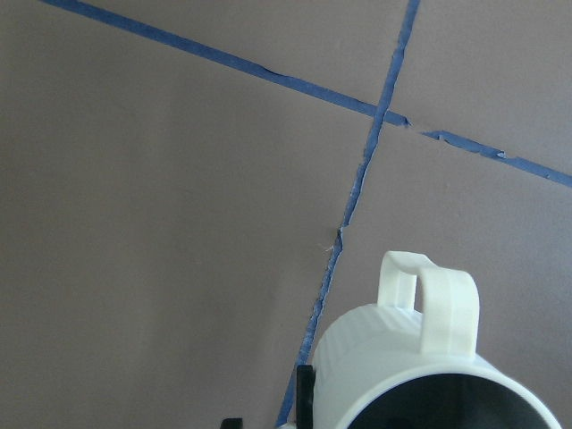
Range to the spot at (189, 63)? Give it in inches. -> ~13.4 in
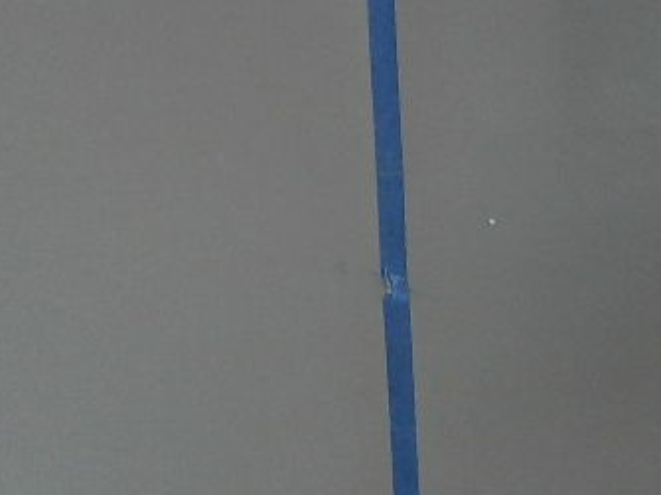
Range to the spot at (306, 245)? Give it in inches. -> ~13.5 in
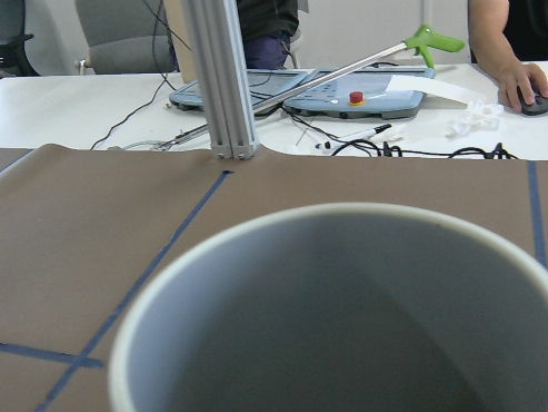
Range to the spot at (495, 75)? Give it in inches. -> ~44.2 in
